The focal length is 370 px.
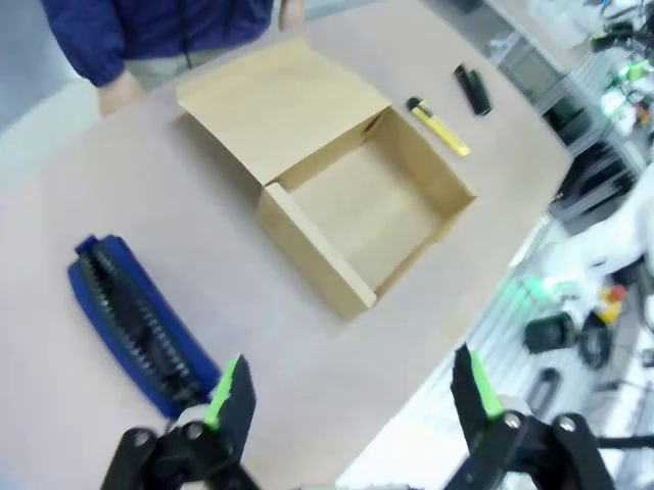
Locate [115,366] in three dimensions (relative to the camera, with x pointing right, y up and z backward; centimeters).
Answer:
(-24.9, -13.7, -37.3)

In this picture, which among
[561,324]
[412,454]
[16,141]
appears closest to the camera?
[412,454]

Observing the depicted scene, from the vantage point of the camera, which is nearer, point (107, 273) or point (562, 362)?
point (107, 273)

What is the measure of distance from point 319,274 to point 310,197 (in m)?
0.13

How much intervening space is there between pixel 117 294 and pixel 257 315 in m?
0.18

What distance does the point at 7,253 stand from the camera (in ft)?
1.20

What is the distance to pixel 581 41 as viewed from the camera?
4.567ft

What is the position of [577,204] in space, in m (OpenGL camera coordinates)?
(1.351, 0.248, -1.671)

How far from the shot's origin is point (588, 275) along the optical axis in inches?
26.88

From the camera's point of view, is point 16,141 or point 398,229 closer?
point 398,229

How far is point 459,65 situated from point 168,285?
697mm

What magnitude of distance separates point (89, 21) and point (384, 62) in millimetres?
529

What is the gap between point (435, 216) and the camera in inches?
22.25

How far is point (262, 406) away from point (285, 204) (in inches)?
9.43

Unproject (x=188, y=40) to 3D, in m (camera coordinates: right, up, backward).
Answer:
(-0.238, 0.361, -0.533)

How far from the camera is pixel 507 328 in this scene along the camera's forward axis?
72.2 centimetres

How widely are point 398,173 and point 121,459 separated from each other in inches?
21.54

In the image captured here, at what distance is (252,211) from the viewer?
486 mm

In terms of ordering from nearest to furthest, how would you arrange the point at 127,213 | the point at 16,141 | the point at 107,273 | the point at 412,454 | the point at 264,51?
the point at 107,273 → the point at 127,213 → the point at 264,51 → the point at 412,454 → the point at 16,141

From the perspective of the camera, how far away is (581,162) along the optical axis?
175.1 cm

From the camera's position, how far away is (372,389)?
457 mm

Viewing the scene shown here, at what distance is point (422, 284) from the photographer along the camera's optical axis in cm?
52.4

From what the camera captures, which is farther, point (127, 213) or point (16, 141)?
point (16, 141)
